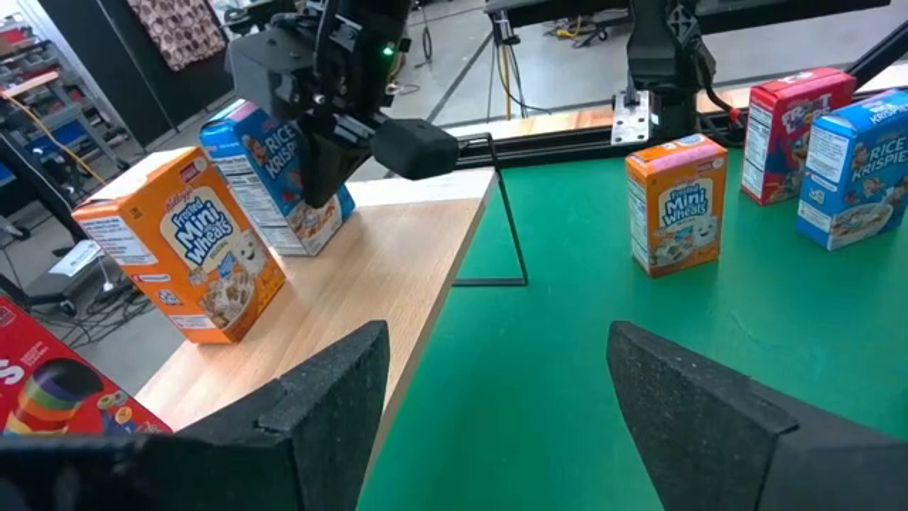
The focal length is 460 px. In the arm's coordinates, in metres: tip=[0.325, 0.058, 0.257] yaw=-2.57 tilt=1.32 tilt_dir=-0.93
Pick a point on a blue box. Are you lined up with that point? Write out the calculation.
Blue box: at (278, 179)
Spot straight below the gripper: below the picture
Gap right in the picture ≈ -0.166 m
Gap up in the picture ≈ 0.252 m
Picture right, in the arm's axes = (cos(yaw), sin(yaw)) = (cos(-2.57), sin(-2.57)) = (-0.841, -0.541)
Picture up, in the arm's axes = (-sin(yaw), cos(yaw)) = (0.541, -0.841)
Move = gap right × picture right + gap up × picture up = -0.166 × (-0.841, -0.541) + 0.252 × (0.541, -0.841) = (0.276, -0.122) m
New position = tip + move = (0.325, 0.058) + (0.276, -0.122) = (0.601, -0.064) m
Length of the move = √(0.276² + (-0.122)²) = 0.302 m
Lined up (within 0.02 m)? 0.302 ≥ 0.02, so no
